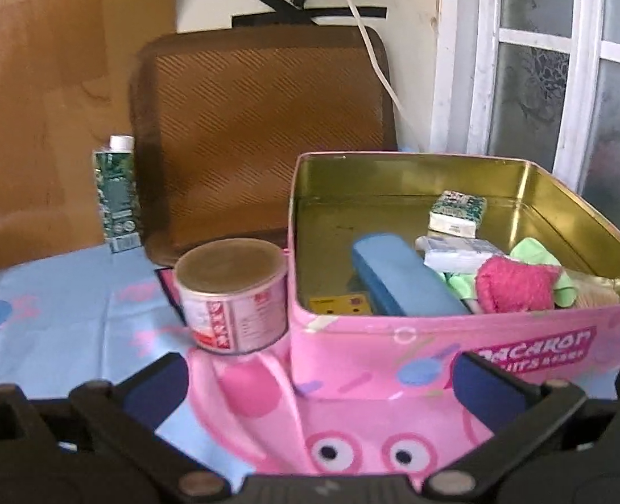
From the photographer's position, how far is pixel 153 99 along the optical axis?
458 millimetres

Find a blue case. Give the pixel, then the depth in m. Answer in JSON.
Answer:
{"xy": [401, 282], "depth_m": 0.312}

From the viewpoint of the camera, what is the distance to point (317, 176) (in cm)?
49.2

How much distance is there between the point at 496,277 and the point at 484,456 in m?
0.23

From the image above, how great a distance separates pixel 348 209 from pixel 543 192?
0.24 meters

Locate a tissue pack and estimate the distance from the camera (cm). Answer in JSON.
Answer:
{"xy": [458, 254], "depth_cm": 31.7}

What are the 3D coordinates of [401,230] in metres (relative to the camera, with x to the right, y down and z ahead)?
(0.101, -0.024, 0.462)

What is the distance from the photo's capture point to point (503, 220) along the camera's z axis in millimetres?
477

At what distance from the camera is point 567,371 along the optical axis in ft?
0.84

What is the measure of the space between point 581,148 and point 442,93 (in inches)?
10.43

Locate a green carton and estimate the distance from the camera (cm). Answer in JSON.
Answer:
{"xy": [116, 197], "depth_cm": 43.9}

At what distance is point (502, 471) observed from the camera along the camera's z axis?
0.191 feet

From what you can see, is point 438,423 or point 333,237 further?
point 333,237

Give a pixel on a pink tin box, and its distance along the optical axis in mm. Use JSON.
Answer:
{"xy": [532, 351], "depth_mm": 240}

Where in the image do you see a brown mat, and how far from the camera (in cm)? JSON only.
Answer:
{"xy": [264, 117], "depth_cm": 51.9}

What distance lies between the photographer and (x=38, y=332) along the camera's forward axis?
31.3cm

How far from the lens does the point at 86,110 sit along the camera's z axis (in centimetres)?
44.3

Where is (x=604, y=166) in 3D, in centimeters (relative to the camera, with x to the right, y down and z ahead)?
(35.3, -10.5, 41.4)

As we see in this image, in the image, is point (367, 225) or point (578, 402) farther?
point (367, 225)

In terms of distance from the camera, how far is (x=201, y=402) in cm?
25.0

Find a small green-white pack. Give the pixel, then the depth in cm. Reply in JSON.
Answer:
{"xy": [455, 211], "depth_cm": 44.6}

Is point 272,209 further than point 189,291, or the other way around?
point 272,209

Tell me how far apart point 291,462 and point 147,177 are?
1.314 feet
